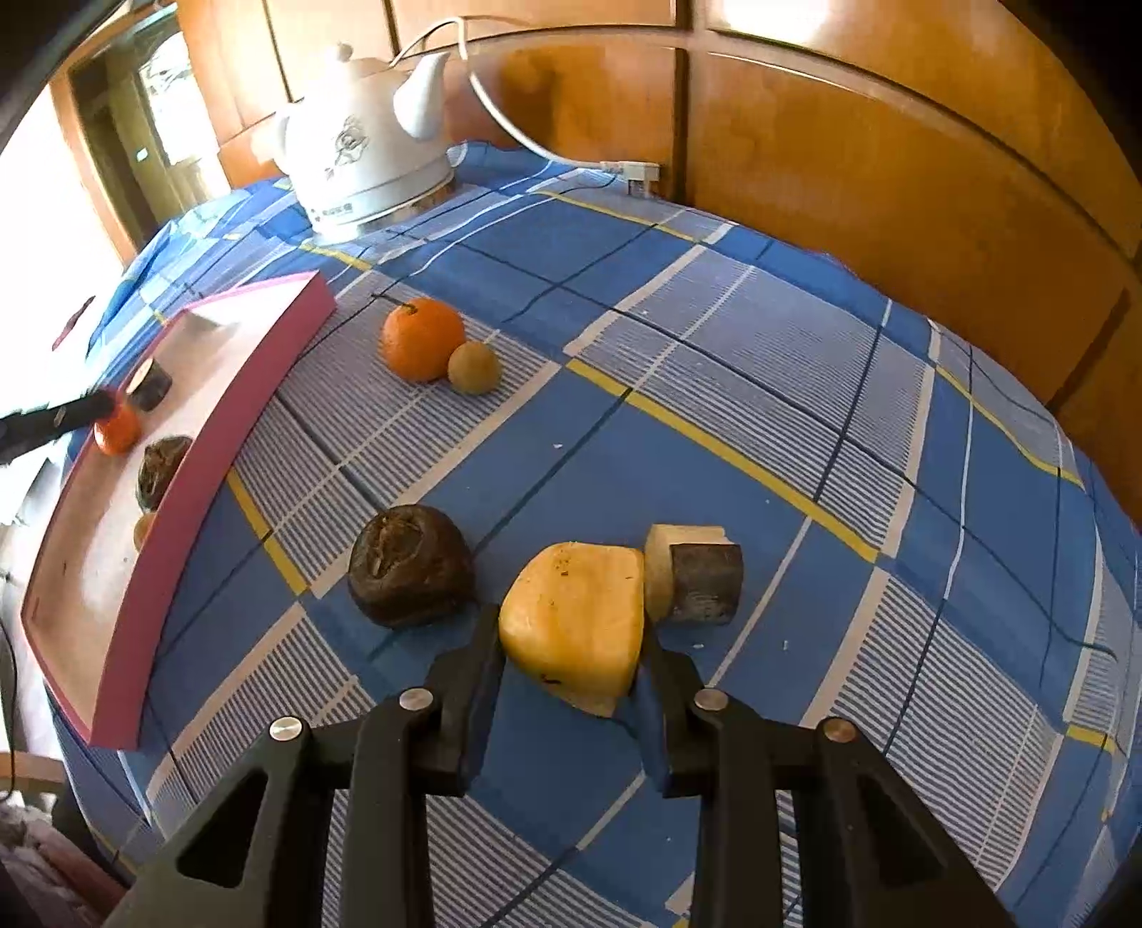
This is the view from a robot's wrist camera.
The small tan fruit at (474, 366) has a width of 1.0 in.
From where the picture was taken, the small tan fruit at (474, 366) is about 7.3 in away.
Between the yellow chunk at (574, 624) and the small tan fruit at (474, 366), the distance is 5.0 in.
